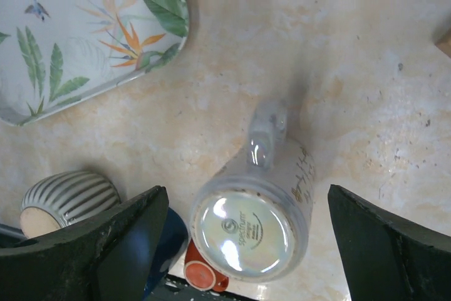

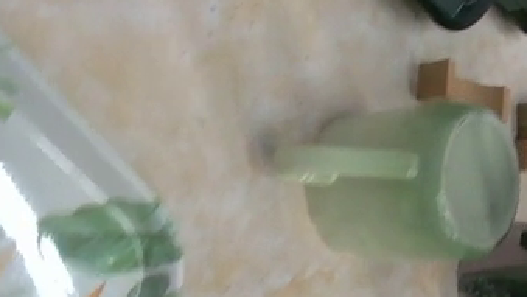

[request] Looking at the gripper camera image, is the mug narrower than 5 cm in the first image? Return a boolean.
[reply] false
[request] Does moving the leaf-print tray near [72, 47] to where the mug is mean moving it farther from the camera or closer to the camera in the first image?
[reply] closer
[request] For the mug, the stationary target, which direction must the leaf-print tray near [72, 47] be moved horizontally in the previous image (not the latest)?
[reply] right
